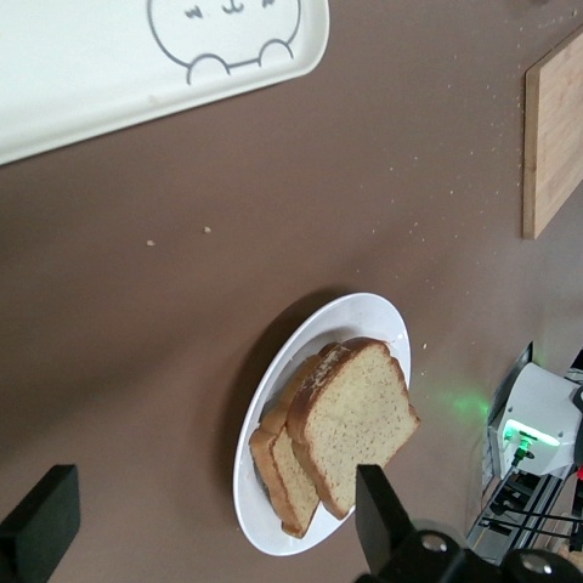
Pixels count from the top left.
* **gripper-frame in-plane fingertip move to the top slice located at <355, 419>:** right 9.2 cm, down 4.8 cm
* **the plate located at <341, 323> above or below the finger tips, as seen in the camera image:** above
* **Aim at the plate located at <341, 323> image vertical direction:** up
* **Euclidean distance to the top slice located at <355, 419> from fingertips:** 21.7 cm
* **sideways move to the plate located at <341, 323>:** right 8.6 cm
